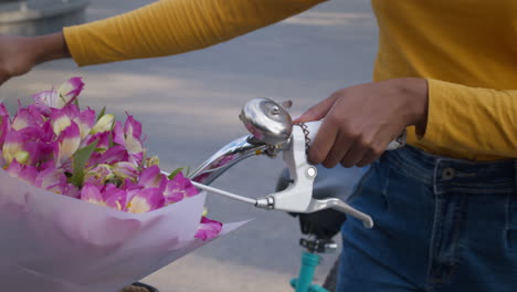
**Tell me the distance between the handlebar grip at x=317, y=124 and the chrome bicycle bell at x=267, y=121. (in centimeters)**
The distance is about 9.4 centimeters.

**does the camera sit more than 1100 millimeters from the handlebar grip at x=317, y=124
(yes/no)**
yes

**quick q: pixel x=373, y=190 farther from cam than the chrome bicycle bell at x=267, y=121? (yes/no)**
yes

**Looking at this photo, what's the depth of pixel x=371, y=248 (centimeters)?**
That's 185.1 centimeters.

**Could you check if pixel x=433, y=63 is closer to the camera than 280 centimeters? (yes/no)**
yes

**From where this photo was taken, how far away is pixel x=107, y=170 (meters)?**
Close to 1.326 meters.

